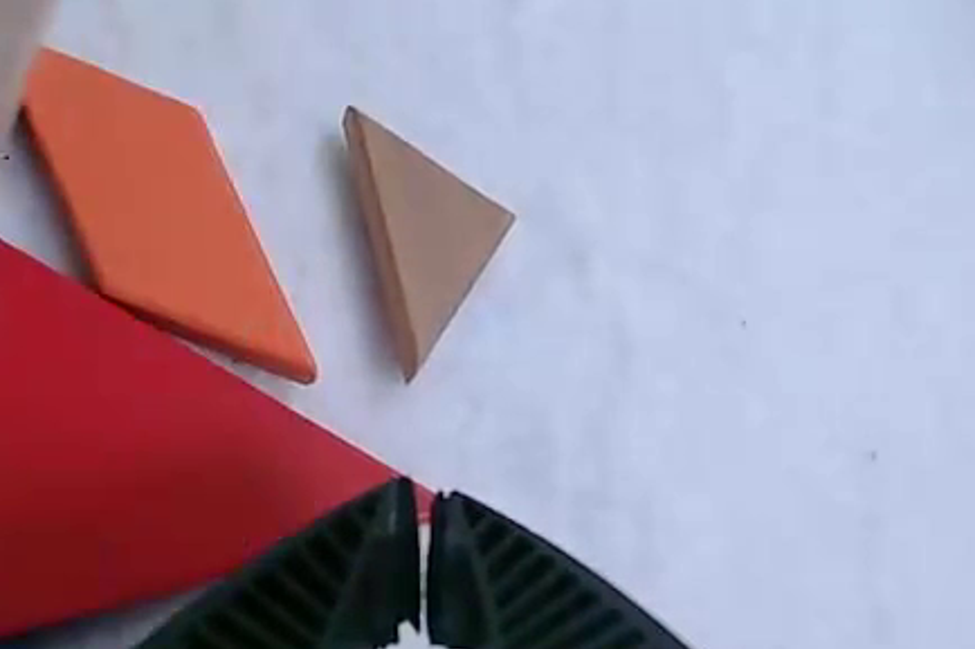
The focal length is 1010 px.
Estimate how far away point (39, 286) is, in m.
0.14
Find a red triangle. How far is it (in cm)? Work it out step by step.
Location: (122, 448)
Edge pixels: (23, 633), (187, 347)
Size in pixels = sqrt((187 - 23)**2 + (633 - 347)**2) = 330 px
True size ~ 4.3 cm
Distance from the camera = focal length * true size / size in pixels = 1010 * 4.3 / 330 = 13.2 cm
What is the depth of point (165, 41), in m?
0.17
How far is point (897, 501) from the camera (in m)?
0.17
